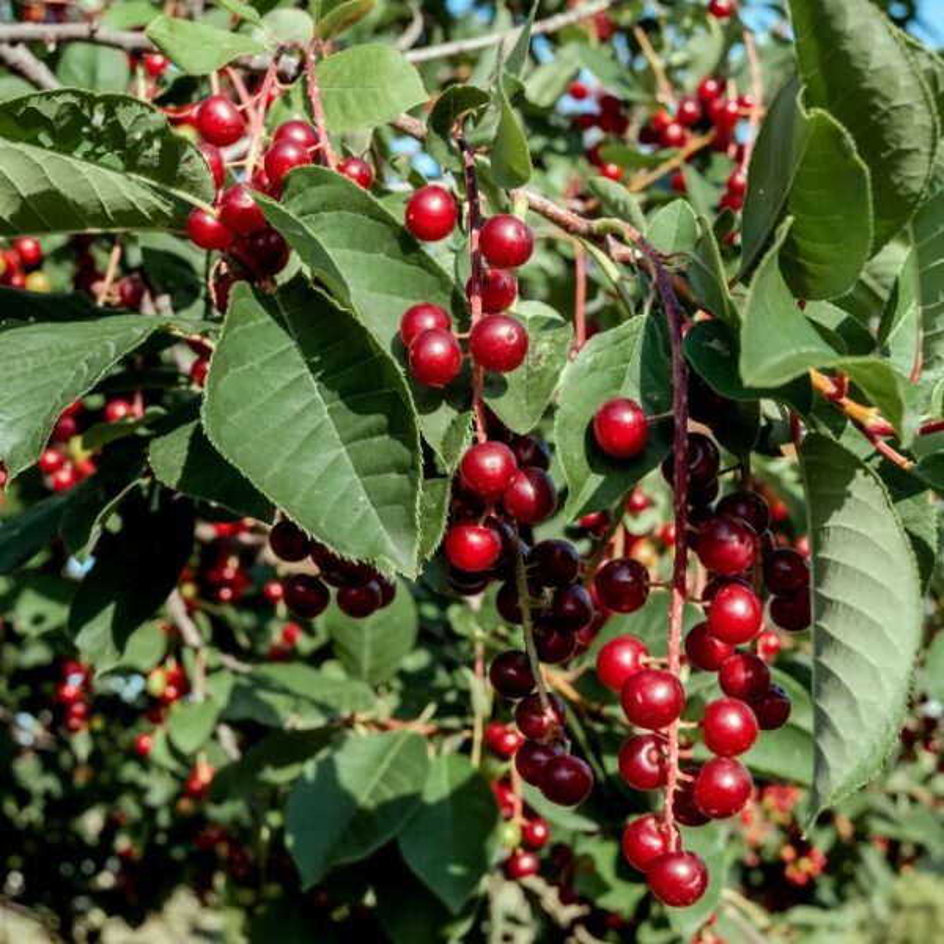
[INFO] the green leaf seen at (856, 620) → the ripe cherry seen at (652, 699) length: 3 centimeters.
